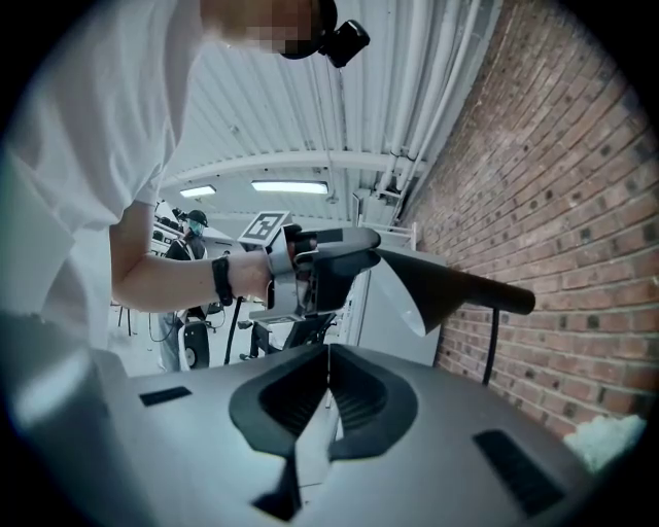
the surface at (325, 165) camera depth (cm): 183
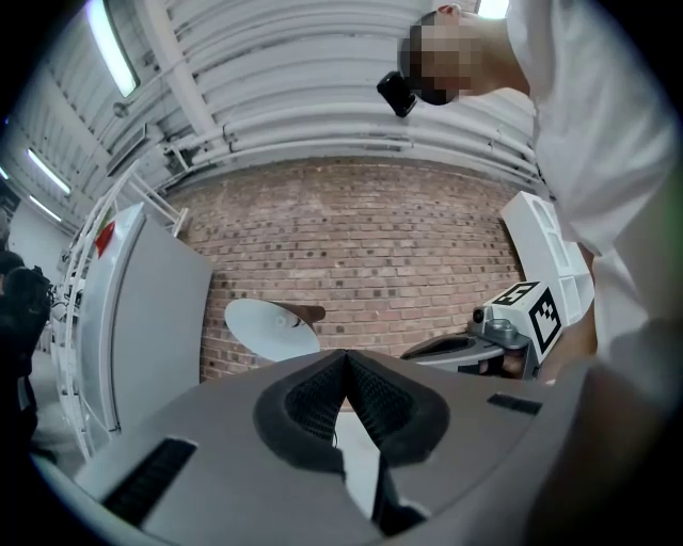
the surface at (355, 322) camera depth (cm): 78
